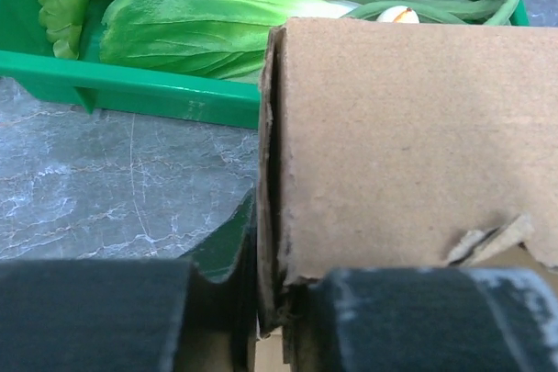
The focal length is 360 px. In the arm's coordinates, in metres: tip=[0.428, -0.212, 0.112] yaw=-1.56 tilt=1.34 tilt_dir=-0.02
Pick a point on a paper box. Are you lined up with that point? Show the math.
Paper box: at (412, 137)
Going straight down, the gripper lands at: (268, 199)
Offset right in the picture ≈ 0.021 m
Offset up in the picture ≈ -0.013 m (measured in the arm's xy plane; from this camera angle, the point appears above the landing spot)
Picture right, in the arm's axes = (cos(yaw), sin(yaw)) = (cos(-1.56), sin(-1.56)) = (0.011, -1.000)
Picture up, in the arm's axes = (-sin(yaw), cos(yaw)) = (1.000, 0.011)
Move = offset right × picture right + offset up × picture up = 0.021 × (0.011, -1.000) + (-0.013) × (1.000, 0.011) = (-0.013, -0.021) m
New position = tip + move = (0.428, -0.212) + (-0.013, -0.021) = (0.415, -0.233) m
Length of the move = √((-0.013)² + (-0.021)²) = 0.025 m
Lined up (within 0.02 m)? 0.025 ≥ 0.02, so no
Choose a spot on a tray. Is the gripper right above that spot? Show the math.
Tray: at (125, 86)
Going straight down, the gripper lands at: (268, 199)
Offset right in the picture ≈ -0.078 m
Offset up in the picture ≈ 0.077 m
Picture right, in the arm's axes = (cos(yaw), sin(yaw)) = (cos(-1.56), sin(-1.56)) = (0.011, -1.000)
Picture up, in the arm's axes = (-sin(yaw), cos(yaw)) = (1.000, 0.011)
Move = offset right × picture right + offset up × picture up = -0.078 × (0.011, -1.000) + 0.077 × (1.000, 0.011) = (0.076, 0.079) m
New position = tip + move = (0.428, -0.212) + (0.076, 0.079) = (0.504, -0.133) m
Length of the move = √(0.076² + 0.079²) = 0.110 m
Lined up (within 0.02 m)? 0.110 ≥ 0.02, so no
